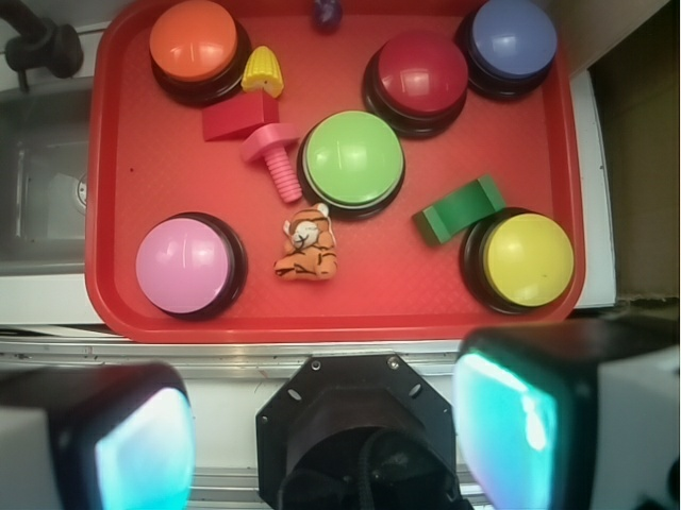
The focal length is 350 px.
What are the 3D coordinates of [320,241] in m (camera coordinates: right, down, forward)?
(-0.002, -0.014, 0.259)

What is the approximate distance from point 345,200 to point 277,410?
168 millimetres

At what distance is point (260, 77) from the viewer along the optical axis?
10.65 inches

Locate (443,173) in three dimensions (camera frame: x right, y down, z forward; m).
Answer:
(0.102, -0.073, 0.295)

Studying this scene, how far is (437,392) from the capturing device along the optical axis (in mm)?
265

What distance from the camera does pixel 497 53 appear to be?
272mm

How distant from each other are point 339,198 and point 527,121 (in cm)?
19.0

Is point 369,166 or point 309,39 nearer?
point 369,166

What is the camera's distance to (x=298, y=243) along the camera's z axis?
0.26 meters

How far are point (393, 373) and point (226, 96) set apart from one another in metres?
0.26

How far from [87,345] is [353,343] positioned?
222mm

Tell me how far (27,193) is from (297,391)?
0.957 feet

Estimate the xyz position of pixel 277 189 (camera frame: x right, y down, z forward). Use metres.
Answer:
(-0.038, -0.058, 0.290)

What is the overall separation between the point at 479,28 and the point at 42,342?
0.45 meters

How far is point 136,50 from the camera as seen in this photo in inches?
11.56

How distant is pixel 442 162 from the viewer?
0.30 metres

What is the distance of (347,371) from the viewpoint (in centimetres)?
26.7

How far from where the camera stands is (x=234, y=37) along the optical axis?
264 millimetres

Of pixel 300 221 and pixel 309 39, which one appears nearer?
pixel 300 221

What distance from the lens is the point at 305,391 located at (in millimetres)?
267

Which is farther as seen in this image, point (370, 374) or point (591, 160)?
point (591, 160)
